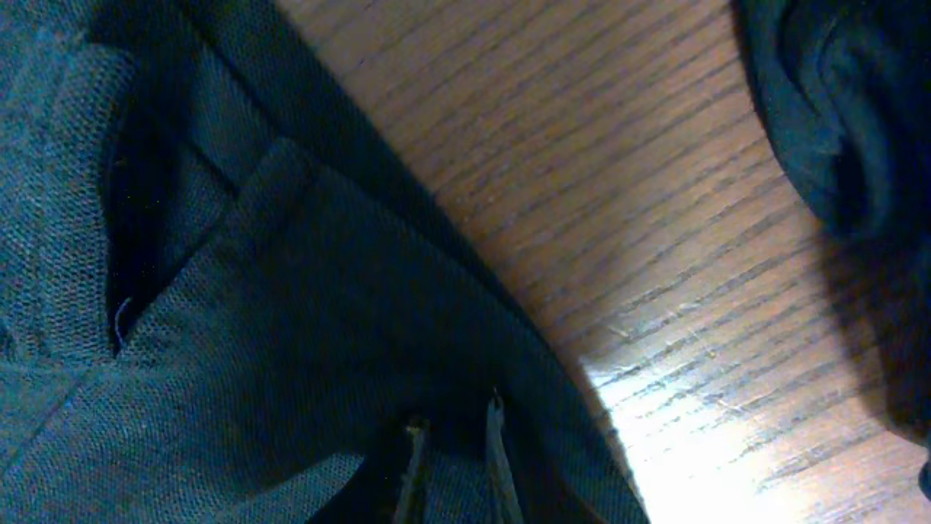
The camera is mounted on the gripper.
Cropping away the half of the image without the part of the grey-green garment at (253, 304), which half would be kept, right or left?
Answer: Left.
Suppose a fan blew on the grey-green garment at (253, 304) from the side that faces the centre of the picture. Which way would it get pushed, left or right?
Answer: Left.
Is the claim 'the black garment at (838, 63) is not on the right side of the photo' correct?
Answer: No.
